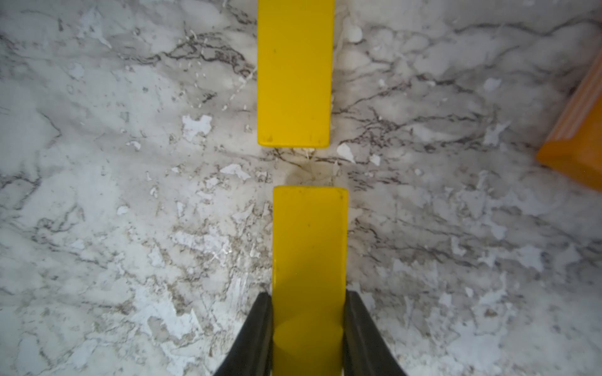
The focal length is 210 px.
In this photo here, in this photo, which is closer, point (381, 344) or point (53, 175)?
point (381, 344)

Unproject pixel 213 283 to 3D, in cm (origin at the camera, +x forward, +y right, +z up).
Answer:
(11.0, -4.7, -4.7)

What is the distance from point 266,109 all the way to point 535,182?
0.390ft

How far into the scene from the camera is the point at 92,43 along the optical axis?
4.09 inches

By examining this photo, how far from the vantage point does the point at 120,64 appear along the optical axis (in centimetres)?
10.4

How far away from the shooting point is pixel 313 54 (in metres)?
0.080

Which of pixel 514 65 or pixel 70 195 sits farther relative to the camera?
pixel 70 195

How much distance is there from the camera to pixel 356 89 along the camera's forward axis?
0.310 feet

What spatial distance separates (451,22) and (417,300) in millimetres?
116

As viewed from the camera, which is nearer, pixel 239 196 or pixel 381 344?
pixel 381 344

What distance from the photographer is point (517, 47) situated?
0.285ft

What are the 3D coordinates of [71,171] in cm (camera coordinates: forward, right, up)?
(11.2, -12.3, 0.7)

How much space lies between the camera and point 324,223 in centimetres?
7.7

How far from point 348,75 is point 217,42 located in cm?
6.3

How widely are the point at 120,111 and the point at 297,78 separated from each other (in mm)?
93

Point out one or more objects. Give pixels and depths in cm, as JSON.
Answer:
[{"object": "laid yellow bar", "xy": [294, 74], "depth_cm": 8.1}, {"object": "held yellow bar", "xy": [309, 241], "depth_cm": 7.8}]

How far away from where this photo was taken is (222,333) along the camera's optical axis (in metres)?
0.113

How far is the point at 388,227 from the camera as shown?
0.099 metres
